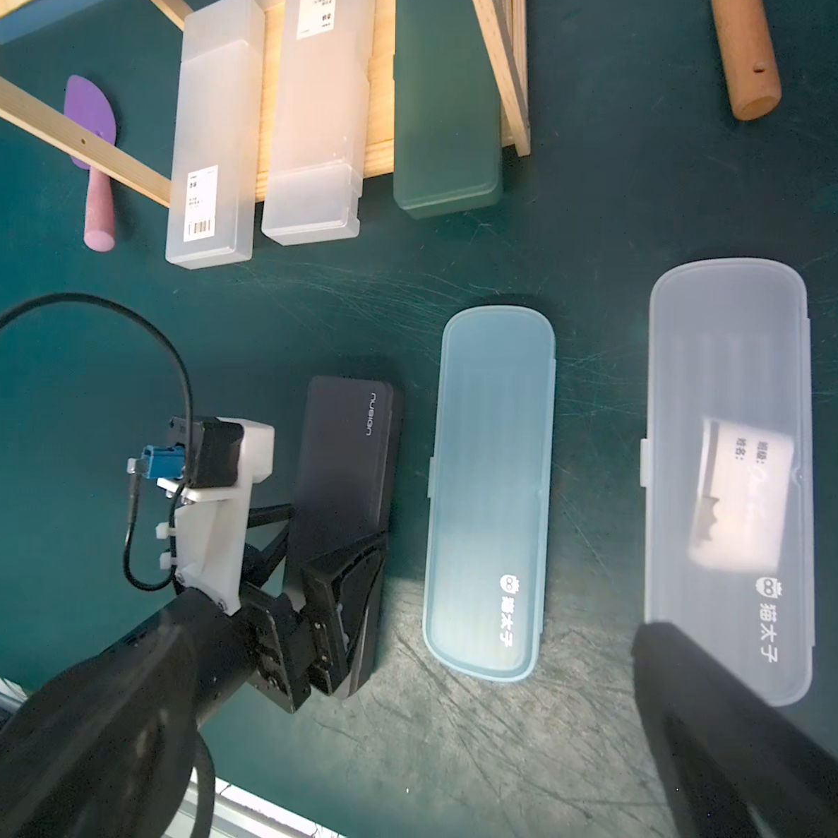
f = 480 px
What is the remaining forward travel for the fingers to reach the green case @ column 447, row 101 in centimeters? Round it.

Still 30 cm.

End effector frame, image vertical: up or down toward the green case?

Up, as the camera sees it.

How big is the sideways gap from the hand to the green case, and which way in centimeters? Round it.

3 cm right.

